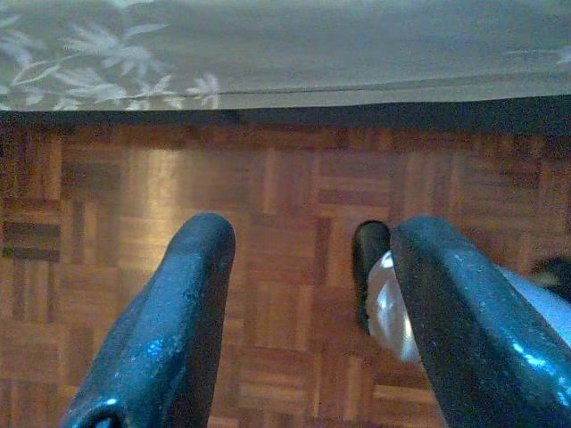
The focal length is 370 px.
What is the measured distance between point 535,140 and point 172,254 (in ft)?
2.38

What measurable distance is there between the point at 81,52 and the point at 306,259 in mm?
460

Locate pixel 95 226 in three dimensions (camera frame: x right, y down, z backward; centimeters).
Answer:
(-36.3, 2.8, -68.3)

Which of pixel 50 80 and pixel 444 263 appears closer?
pixel 444 263

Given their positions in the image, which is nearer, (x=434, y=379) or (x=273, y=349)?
(x=434, y=379)

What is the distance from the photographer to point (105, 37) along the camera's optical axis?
1.072ft

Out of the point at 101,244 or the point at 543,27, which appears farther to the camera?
the point at 101,244

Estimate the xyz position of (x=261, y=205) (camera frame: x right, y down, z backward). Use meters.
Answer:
(-0.045, -0.013, -0.664)

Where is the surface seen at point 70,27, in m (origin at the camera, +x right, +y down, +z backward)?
(-0.190, -0.163, -0.316)

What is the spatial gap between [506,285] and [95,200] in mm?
732

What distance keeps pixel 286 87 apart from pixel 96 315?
0.59 m

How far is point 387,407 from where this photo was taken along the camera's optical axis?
66.3 centimetres

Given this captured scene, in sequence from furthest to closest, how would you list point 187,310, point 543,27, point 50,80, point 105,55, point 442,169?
point 442,169 → point 50,80 → point 105,55 → point 543,27 → point 187,310

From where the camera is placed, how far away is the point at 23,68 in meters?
0.39

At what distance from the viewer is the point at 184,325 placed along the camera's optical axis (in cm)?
6.0

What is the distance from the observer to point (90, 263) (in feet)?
2.25

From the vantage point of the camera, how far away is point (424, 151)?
63.8 cm

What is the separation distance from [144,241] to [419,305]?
66.6cm

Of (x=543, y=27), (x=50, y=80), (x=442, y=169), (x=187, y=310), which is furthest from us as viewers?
(x=442, y=169)

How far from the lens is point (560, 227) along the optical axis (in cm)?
62.9

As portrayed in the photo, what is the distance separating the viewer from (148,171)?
671 mm

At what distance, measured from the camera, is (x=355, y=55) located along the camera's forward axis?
1.044 feet

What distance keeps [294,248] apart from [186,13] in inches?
17.59
